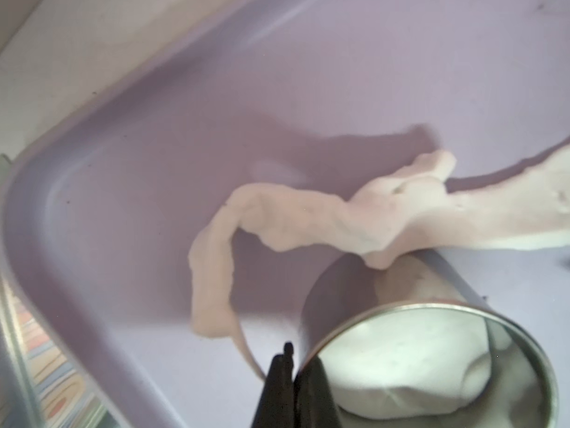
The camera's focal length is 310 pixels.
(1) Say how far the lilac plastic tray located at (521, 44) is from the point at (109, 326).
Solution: ~16.7 centimeters
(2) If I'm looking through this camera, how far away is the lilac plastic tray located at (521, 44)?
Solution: ~9.0 centimeters
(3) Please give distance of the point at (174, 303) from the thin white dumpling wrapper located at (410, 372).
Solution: ~8.7 centimeters
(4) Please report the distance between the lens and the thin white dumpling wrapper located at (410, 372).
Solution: ~11.0 centimeters
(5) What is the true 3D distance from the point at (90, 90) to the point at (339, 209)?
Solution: ~8.8 centimeters
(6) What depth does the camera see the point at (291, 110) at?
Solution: ~9.9 centimeters
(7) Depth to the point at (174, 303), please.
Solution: ~12.0 centimeters
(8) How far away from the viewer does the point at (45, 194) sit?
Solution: ~11.0 centimeters
